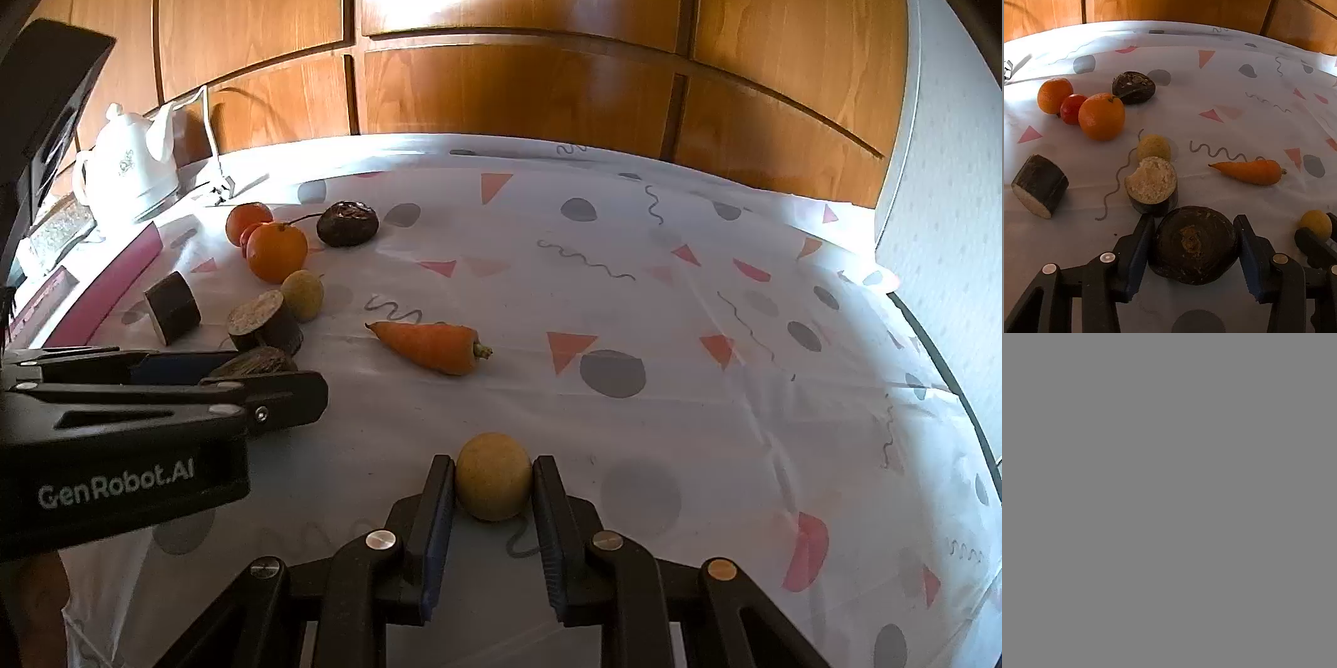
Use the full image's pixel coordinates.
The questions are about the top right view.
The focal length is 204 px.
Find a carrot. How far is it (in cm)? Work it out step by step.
Location: (1249, 171)
Edge pixels: (1246, 161), (1246, 183)
Size in the image = 183 − 161 = 22 px
Physical size ≈ 1.7 cm
Distance from the camera = focal length × physical size / size in the image = 204 × 1.7 / 22 = 15.8 cm
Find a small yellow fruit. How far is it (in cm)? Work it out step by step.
Location: (1153, 146)
Edge pixels: (1136, 149), (1170, 147)
Size in the image = √((1170 − 1136)² + (149 − 147)²) = 34 px
Physical size ≈ 2.5 cm
Distance from the camera = focal length × physical size / size in the image = 204 × 2.5 / 34 = 15.0 cm
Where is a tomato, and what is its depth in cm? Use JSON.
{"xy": [1071, 103], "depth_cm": 14.7}
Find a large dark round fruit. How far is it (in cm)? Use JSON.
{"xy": [1195, 249], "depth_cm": 9.6}
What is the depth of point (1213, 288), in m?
0.104
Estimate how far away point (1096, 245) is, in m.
0.107
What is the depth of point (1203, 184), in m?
0.151
